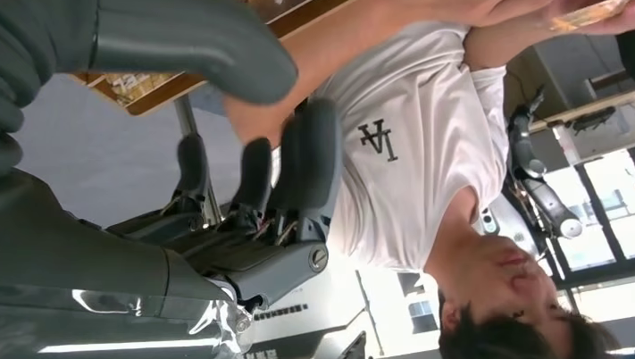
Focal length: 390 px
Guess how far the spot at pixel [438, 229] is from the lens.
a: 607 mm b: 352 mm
a
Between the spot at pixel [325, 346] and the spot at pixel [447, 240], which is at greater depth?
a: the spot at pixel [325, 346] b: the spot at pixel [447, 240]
a
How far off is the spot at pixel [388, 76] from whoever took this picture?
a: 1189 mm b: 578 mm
b
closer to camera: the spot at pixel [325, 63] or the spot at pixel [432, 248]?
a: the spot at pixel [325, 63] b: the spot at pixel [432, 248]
a
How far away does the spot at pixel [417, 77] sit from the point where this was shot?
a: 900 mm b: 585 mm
b
